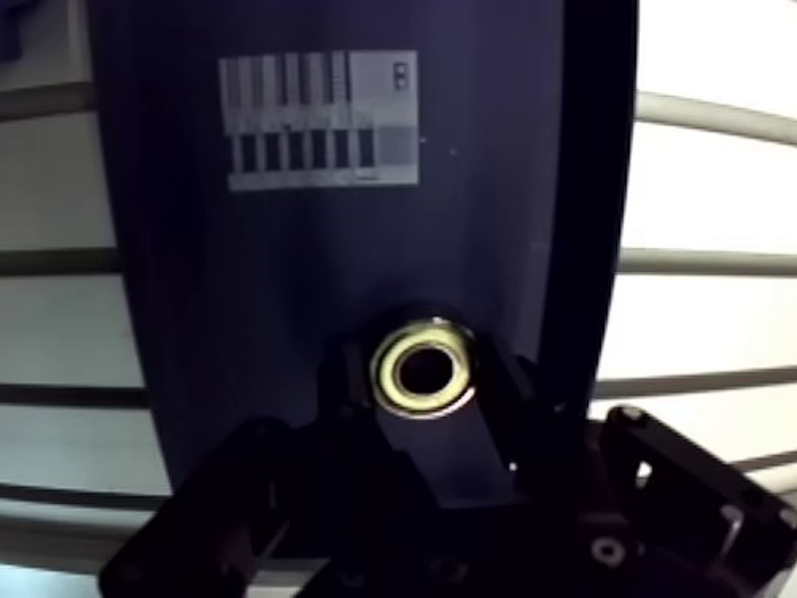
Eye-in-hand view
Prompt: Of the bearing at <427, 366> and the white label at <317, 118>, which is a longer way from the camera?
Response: I think the bearing.

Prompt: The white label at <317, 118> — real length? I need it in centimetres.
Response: It's about 5.0 cm long.

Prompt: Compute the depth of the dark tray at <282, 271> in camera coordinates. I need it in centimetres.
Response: I'd say 17.0 cm.

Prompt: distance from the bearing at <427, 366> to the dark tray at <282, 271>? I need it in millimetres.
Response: Somewhere around 52 mm.

